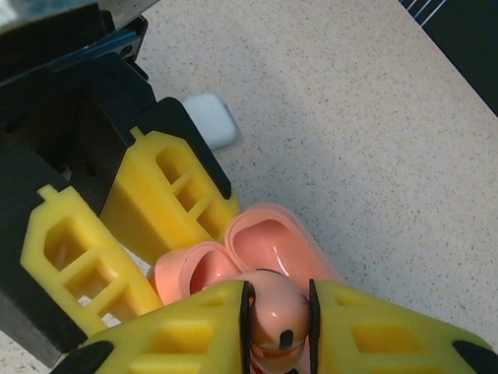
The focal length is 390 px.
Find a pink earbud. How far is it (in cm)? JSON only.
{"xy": [279, 310], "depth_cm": 8.0}
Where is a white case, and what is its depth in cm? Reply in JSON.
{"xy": [210, 119], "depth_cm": 38.2}
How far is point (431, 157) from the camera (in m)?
0.494
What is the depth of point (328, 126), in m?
0.458
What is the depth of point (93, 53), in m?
0.114
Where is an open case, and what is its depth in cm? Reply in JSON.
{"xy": [275, 250], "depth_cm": 11.1}
